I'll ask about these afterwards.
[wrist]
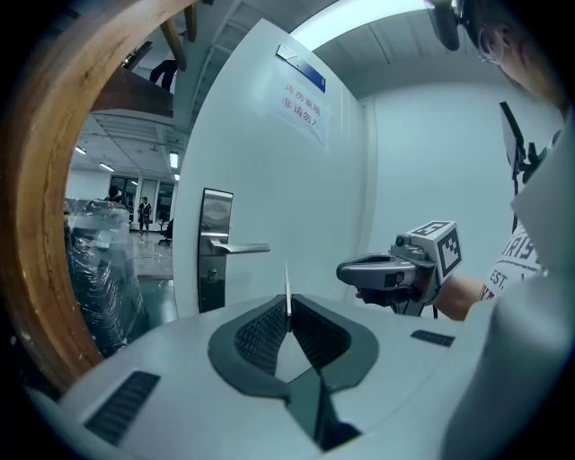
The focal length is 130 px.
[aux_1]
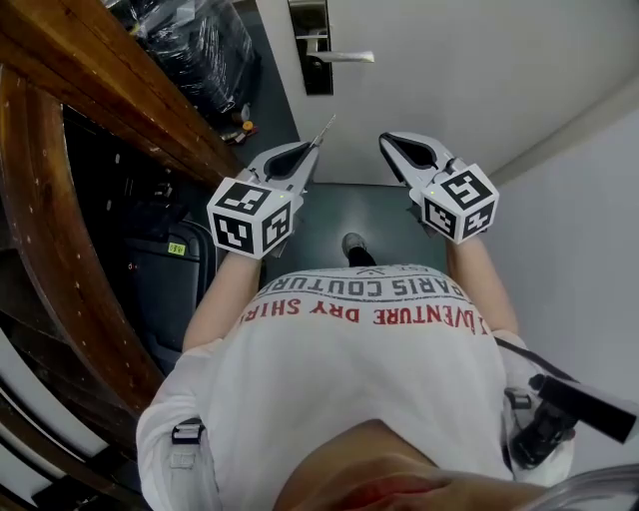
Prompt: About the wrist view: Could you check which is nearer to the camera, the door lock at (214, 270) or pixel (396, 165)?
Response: Going with the door lock at (214, 270).

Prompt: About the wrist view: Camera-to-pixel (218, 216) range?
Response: It's roughly 30.5 cm from the lens.

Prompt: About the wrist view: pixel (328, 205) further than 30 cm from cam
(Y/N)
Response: Y

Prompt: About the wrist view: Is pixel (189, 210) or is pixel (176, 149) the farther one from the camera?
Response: Farther: pixel (176, 149)

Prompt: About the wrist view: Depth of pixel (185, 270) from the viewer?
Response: Its depth is about 27.3 cm.

